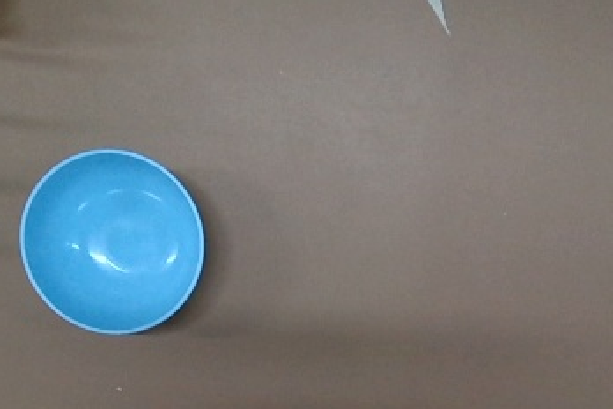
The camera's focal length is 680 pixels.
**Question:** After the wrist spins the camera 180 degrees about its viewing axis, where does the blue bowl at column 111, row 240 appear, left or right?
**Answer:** right

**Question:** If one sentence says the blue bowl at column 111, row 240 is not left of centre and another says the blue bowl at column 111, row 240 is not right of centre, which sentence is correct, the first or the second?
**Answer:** the second

